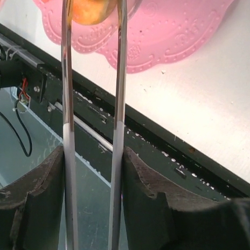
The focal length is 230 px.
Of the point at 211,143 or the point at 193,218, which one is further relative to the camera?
the point at 211,143

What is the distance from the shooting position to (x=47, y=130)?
1.713 feet

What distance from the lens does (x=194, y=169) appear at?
1.076ft

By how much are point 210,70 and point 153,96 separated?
8.4 centimetres

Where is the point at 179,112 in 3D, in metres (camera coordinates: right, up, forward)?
(0.071, 0.017, 0.320)

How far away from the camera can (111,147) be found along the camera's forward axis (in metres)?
0.41

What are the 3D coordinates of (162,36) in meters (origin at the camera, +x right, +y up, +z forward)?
(0.046, 0.113, 0.301)

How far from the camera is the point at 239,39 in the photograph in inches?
10.19

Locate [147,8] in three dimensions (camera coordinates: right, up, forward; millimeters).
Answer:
(29, 153, 310)

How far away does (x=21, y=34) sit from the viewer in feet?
1.67

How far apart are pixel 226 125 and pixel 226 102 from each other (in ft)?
0.09

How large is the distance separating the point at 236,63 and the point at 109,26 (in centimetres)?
14.6

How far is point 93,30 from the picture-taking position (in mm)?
231

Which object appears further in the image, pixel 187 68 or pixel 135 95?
pixel 135 95

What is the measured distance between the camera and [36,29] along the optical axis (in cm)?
47.2

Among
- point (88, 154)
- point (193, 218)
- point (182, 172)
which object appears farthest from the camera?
point (88, 154)

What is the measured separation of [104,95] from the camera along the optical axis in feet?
1.31

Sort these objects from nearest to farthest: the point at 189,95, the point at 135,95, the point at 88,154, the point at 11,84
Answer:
the point at 189,95
the point at 135,95
the point at 88,154
the point at 11,84

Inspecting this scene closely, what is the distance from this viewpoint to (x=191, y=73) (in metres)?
0.30

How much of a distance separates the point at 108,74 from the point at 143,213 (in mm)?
323

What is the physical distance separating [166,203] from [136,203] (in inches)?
1.12

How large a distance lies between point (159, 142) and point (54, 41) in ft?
0.66

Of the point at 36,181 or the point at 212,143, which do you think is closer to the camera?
the point at 36,181
